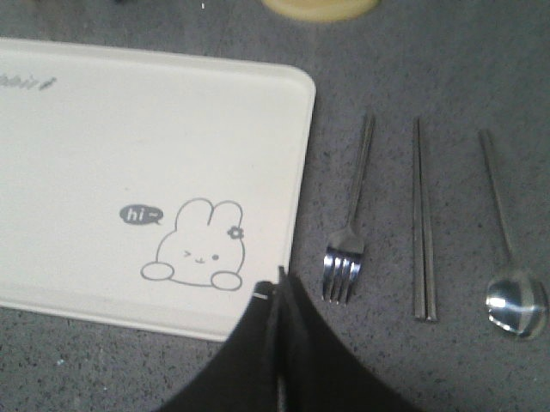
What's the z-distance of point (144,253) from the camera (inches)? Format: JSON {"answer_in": 11.4}
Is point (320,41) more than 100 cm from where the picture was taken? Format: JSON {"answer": false}
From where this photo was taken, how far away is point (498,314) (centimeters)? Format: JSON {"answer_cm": 26.5}
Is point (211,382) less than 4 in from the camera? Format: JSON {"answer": true}
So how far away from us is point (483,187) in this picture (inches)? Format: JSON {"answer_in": 12.9}
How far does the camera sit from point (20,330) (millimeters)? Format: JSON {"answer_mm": 261}
